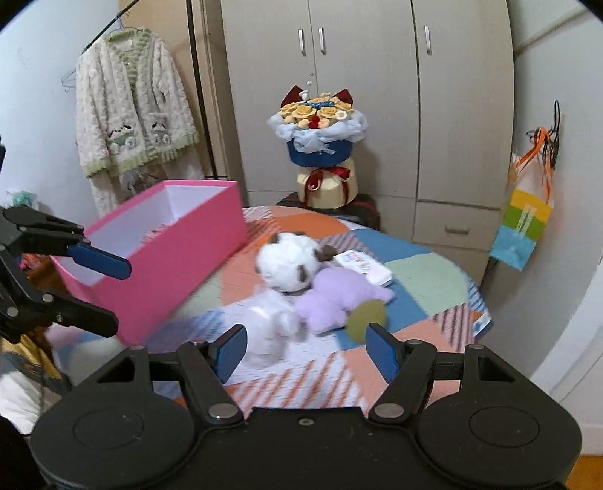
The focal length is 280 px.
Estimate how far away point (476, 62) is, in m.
0.59
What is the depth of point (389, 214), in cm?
103.6
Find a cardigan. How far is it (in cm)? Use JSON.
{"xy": [132, 109], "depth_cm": 84.5}
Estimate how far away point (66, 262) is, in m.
0.34
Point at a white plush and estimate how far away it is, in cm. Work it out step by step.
Location: (290, 264)
Opposite edges: (269, 286), (309, 237)
Apparent size = √((309 − 269)² + (286 − 237)²) = 63 px
Real size ≈ 8.0 cm
Depth = focal length × real size / apparent size = 280 × 8.0 / 63 = 35.6 cm
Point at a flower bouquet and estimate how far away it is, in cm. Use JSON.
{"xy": [318, 124], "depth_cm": 68.1}
